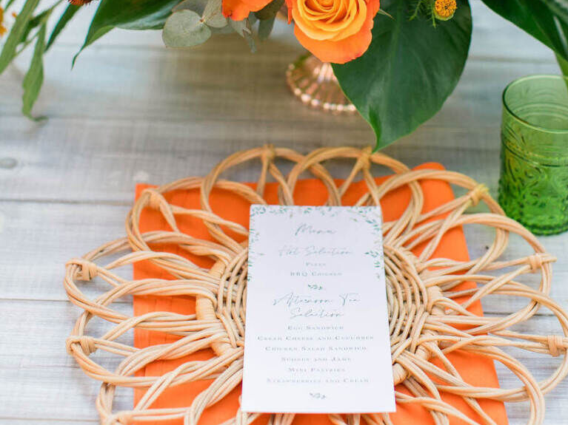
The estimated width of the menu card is 9.5 cm.
